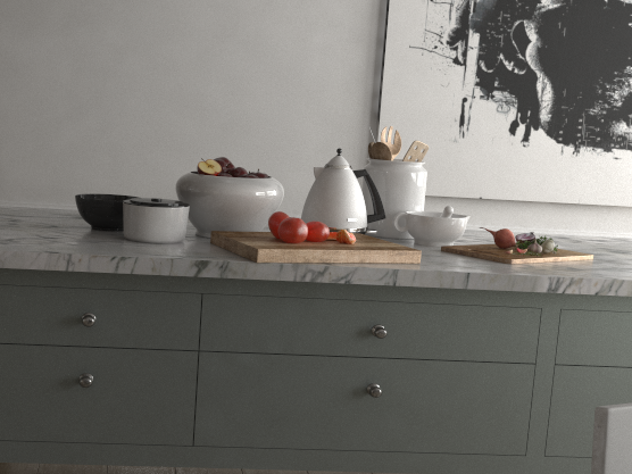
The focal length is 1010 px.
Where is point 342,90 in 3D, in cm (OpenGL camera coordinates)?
(10, 59, -410)

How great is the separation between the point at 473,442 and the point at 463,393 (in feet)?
0.40

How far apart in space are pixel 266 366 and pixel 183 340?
20 centimetres

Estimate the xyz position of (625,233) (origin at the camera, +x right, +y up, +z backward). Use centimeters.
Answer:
(130, 1, -441)

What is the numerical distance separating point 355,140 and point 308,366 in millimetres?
1984

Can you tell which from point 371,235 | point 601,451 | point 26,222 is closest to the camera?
point 601,451

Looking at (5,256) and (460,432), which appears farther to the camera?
(460,432)

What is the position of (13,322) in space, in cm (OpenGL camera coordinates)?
(-66, -19, -215)

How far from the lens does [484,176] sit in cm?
421

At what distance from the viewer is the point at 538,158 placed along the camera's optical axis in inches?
167

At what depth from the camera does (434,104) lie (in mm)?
4138

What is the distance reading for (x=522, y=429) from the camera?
2398mm

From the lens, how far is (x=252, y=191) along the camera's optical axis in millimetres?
2421

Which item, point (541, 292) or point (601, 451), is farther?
point (541, 292)

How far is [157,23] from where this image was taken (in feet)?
12.9

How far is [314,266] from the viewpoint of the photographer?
7.09 ft

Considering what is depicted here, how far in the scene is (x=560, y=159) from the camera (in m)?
4.27

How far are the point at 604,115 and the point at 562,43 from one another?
346mm

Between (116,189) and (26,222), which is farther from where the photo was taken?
(116,189)

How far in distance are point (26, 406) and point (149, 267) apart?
1.42ft

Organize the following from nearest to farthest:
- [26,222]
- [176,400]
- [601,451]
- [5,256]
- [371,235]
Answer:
[601,451] → [5,256] → [176,400] → [26,222] → [371,235]

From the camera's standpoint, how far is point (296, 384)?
2284 millimetres

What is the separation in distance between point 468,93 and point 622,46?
662mm
